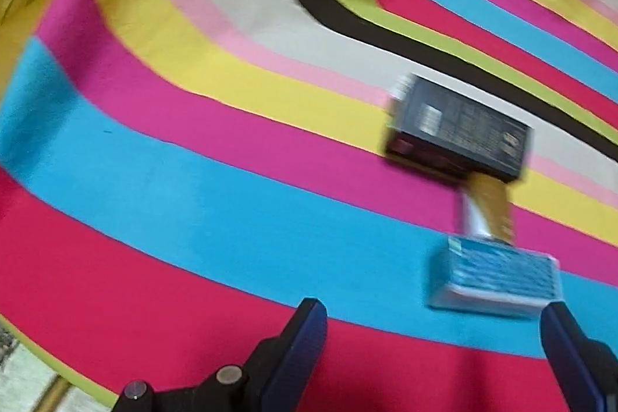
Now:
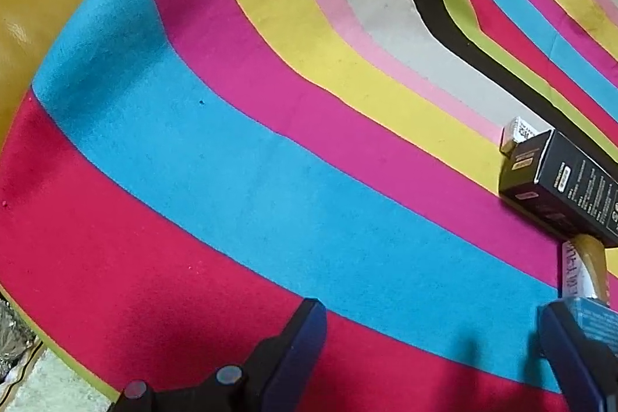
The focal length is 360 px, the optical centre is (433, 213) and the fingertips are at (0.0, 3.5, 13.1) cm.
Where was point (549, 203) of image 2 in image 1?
[426, 150]
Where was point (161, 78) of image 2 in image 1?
[77, 119]
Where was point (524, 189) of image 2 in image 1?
[395, 142]
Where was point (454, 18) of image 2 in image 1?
[344, 3]
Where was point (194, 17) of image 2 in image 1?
[94, 67]
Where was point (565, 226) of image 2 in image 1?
[454, 169]
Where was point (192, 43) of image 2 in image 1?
[96, 87]
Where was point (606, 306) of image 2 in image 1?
[504, 244]
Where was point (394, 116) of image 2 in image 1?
[273, 104]
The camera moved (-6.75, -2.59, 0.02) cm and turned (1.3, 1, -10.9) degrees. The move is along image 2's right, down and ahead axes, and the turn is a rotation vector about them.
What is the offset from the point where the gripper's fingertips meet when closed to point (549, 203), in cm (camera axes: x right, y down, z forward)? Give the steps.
In image 1: (426, 150)
Lens distortion: small
Without the rotation = (426, 150) rotated by (-1.3, -1, 10.9) degrees = (431, 158)
Disparity in x = 431 - 549 = -118 px
Pixels from centre = 431 - 433 = -2 px
Depth = (focal length * move right - pixels from centre * move ahead) / disparity = (360 * (-6.75) - (-2) * 0.02) / (-118) = (-2430 - (-0.04)) / (-118) = -2429.96 / (-118) = 20.6 cm
Right of the camera: about 6.9 cm
Down from the camera: about -0.5 cm
From the fingertips = (right, down, depth) - fingertips = (6.9, -0.5, 20.6) - (0.0, 3.5, 13.1) = (6.9, -4.0, 7.5) cm
Is that point where the fingertips would close? no
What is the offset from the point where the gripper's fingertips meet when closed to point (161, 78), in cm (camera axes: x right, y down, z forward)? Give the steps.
In image 1: (77, 119)
Lens distortion: too large to triangulate
Depth by eye: about 11.8 cm
Right of the camera: about -12.1 cm
Down from the camera: about -6.0 cm
From the fingertips = (right, down, depth) - fingertips = (-12.1, -6.0, 11.8) - (0.0, 3.5, 13.1) = (-12.1, -9.5, -1.3) cm
Is that point where the fingertips would close? no
